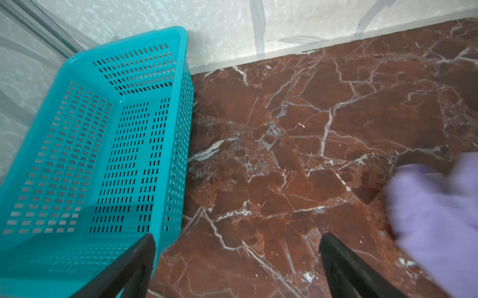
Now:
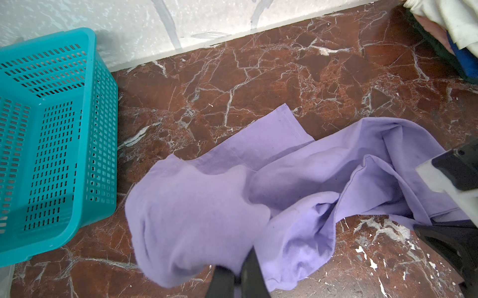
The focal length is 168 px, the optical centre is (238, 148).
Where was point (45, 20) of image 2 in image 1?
[140, 20]
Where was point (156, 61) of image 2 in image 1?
[236, 66]
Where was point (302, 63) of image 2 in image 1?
[445, 82]
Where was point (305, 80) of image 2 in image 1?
[452, 107]
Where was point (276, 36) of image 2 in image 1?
[398, 43]
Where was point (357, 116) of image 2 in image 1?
out of view
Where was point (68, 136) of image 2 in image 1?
[140, 139]
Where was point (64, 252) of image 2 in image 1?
hidden
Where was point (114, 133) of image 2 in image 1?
[187, 143]
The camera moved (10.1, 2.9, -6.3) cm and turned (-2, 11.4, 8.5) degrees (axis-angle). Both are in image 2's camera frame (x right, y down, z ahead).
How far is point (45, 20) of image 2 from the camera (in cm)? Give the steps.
Match in image 1: (140, 20)
Lens distortion: small, but non-square pixels can throw off triangulation
Depth by eye: about 33.1 cm
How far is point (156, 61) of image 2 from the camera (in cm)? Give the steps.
Match in image 1: (236, 66)
Lens distortion: small, but non-square pixels can throw off triangulation
Depth by eye: about 41.2 cm
